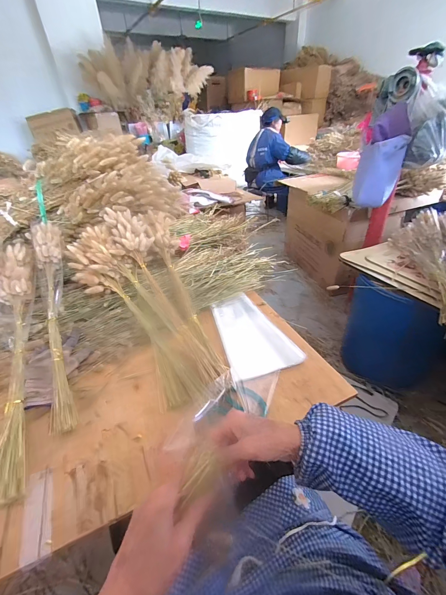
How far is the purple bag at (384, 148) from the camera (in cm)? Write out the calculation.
Edges: (400, 102), (366, 208)
Real span ≈ 44.8 cm
Span in the image = √((400 − 366)² + (208 − 102)²) = 111 px
Focal length ≈ 260 px
Depth = focal length × real span / span in the image = 260 × 44.8 / 111 = 104.9 cm
